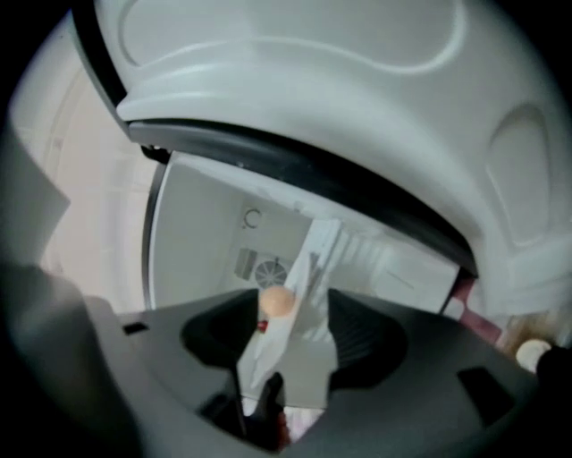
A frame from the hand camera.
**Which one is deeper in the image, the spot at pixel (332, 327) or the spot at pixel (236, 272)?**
spot at pixel (236, 272)

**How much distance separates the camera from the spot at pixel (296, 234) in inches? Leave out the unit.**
12.6

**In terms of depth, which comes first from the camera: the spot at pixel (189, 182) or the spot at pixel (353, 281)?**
spot at pixel (189, 182)

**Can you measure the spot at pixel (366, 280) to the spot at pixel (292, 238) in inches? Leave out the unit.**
8.9

